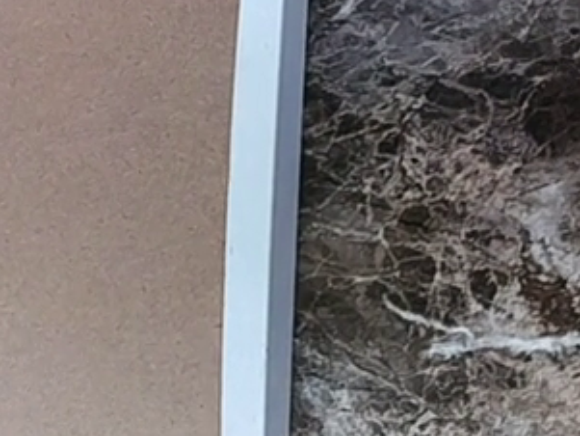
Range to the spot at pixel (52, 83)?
19.2 centimetres
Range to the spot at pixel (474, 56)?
16.7 centimetres
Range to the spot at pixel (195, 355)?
18.9 centimetres
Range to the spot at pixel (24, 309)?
19.0 centimetres
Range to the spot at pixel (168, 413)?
18.9 centimetres
